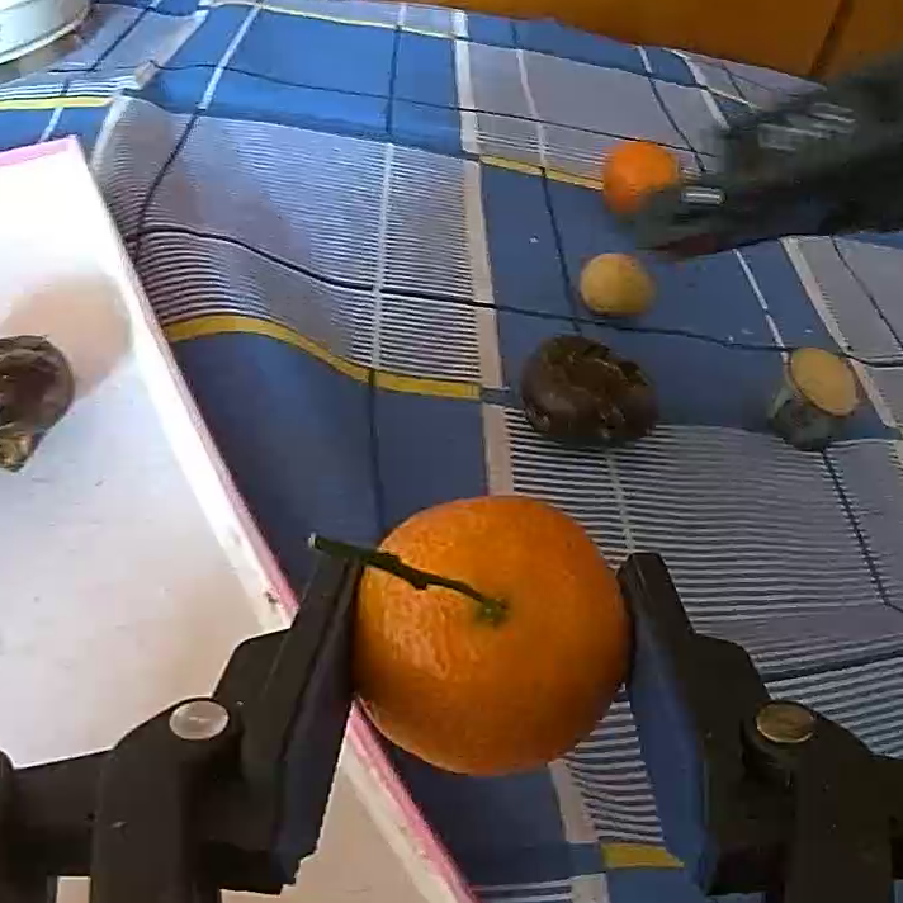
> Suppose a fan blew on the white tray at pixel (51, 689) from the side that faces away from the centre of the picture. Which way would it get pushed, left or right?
right
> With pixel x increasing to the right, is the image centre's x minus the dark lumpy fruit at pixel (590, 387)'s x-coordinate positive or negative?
negative
